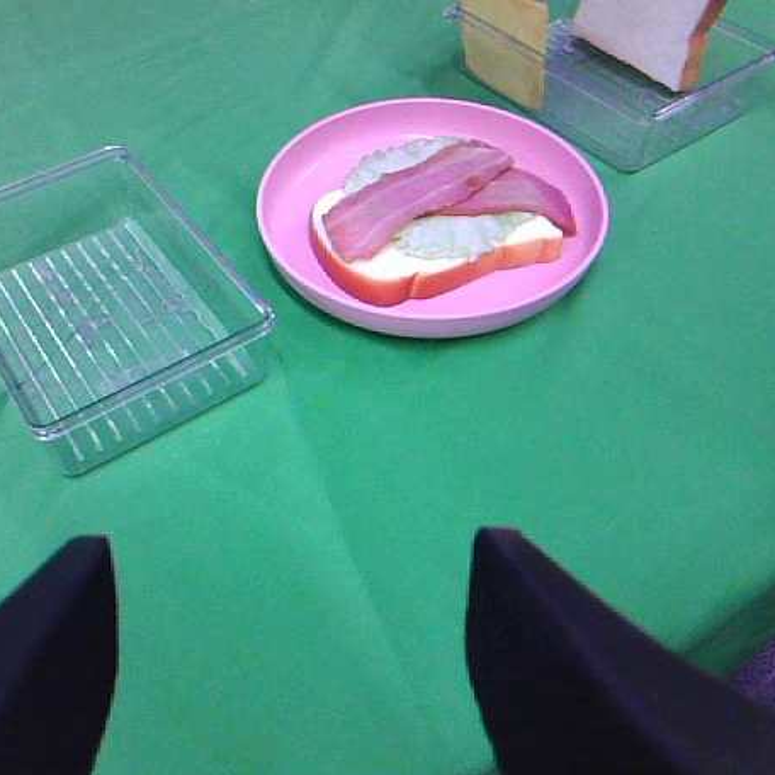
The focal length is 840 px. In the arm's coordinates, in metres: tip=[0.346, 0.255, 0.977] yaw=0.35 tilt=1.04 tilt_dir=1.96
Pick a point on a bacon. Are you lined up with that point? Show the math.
Bacon: pixel (367, 216)
Going straight down, the gripper lands: below the image
Gap right in the image: about 0.042 m
Gap up in the image: about 0.338 m
Image right, in the arm's axes = (cos(yaw), sin(yaw)) = (cos(0.35), sin(0.35)) = (0.939, 0.343)
Image up, in the arm's axes = (-sin(yaw), cos(yaw)) = (-0.343, 0.939)
Move = gap right * image right + gap up * image up = 0.042 * (0.939, 0.343) + 0.338 * (-0.343, 0.939) = (-0.076, 0.332) m
Goal = tip + move = (0.346, 0.255) + (-0.076, 0.332) = (0.270, 0.587) m
Distance to move = sqrt((-0.076)^2 + 0.332^2) = 0.341 m
Lined up (within 0.02 m)? 0.341 >= 0.02, so no
